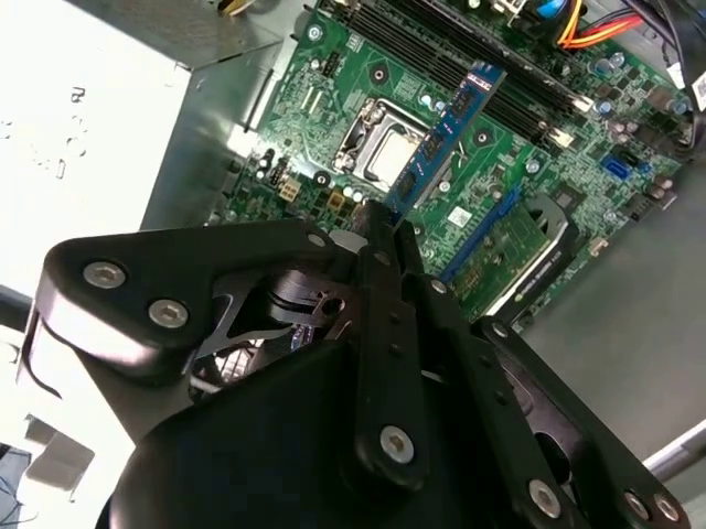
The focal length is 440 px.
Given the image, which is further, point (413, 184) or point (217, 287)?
point (413, 184)

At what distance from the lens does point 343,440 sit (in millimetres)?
67

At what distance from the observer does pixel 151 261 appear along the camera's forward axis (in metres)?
0.082

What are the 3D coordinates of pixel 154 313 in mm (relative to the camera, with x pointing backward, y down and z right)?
(-72, 9, -33)

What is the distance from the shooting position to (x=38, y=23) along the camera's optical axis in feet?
0.407

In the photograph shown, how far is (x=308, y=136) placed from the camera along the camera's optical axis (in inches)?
10.99

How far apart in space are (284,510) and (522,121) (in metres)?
0.263

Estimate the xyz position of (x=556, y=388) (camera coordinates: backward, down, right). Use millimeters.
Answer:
(-108, 32, 51)

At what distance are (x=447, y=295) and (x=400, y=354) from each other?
0.150ft

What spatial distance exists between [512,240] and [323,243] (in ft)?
0.572

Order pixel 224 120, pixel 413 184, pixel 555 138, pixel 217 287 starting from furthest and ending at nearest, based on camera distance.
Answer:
1. pixel 555 138
2. pixel 224 120
3. pixel 413 184
4. pixel 217 287

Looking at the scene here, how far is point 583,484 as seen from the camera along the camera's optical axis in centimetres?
9.0

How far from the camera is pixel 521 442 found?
77 millimetres

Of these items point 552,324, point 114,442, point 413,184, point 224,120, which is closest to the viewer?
point 114,442

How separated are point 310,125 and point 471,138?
0.102m

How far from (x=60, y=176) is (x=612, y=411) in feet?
0.920

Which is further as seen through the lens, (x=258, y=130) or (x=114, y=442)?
(x=258, y=130)

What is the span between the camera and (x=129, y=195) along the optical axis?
5.93 inches

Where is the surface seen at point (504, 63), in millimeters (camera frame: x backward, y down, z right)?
(-245, -112, 86)

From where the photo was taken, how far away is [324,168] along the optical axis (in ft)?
0.948

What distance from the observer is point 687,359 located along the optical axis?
21.3cm

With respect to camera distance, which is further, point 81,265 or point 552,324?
point 552,324

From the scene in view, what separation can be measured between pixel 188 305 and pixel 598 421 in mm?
96
